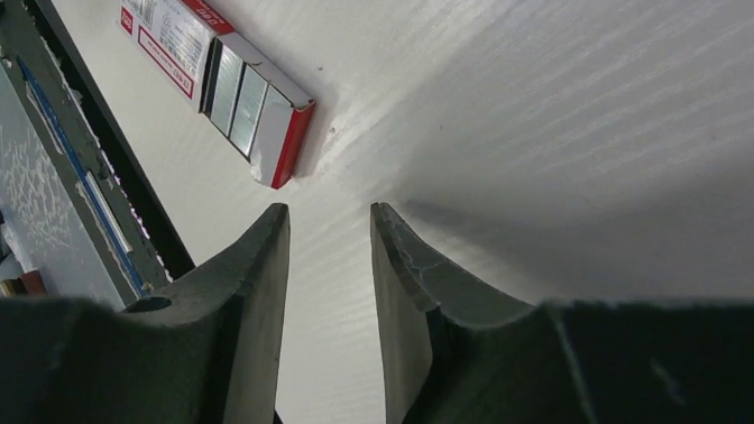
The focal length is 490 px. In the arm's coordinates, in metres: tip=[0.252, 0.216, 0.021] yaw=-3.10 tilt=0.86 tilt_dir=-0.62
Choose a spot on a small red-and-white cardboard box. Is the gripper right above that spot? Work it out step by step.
Small red-and-white cardboard box: pixel (176, 28)
Where the gripper would land: (366, 191)
Offset right in the picture: about -0.089 m
Offset up in the picture: about 0.046 m
Picture right, in the arm's axes = (cos(yaw), sin(yaw)) = (cos(-3.10), sin(-3.10)) = (-0.999, -0.042)
Picture up, in the arm's axes = (-sin(yaw), cos(yaw)) = (0.042, -0.999)
Move = offset right * picture right + offset up * picture up = -0.089 * (-0.999, -0.042) + 0.046 * (0.042, -0.999) = (0.091, -0.042) m
New position = tip + move = (0.252, 0.216) + (0.091, -0.042) = (0.343, 0.174) m
Distance to move = sqrt(0.091^2 + (-0.042)^2) = 0.100 m
Lined up (within 0.02 m)? 0.100 >= 0.02, so no
